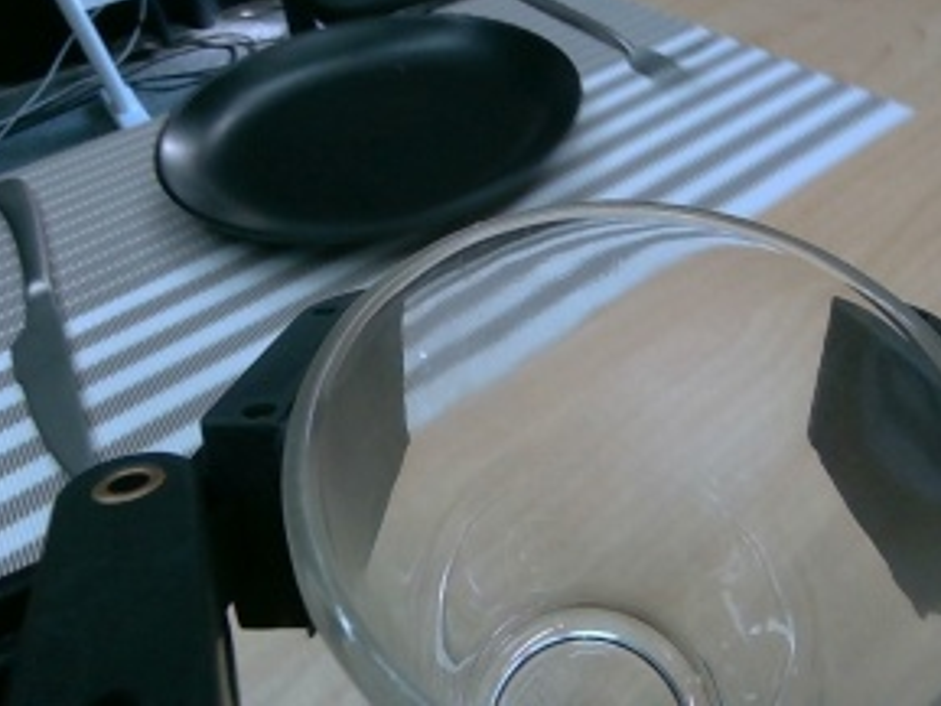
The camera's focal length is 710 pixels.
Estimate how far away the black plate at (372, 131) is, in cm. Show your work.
True size ≈ 20.4 cm
Edge pixels: (159, 158), (578, 102)
Size in the image = √((578 − 159)² + (158 − 102)²) = 423 px
Depth = focal length × true size / size in the image = 710 × 20.4 / 423 = 34.2 cm
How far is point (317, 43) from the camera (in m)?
0.411
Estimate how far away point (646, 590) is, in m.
0.147
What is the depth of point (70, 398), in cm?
26.5
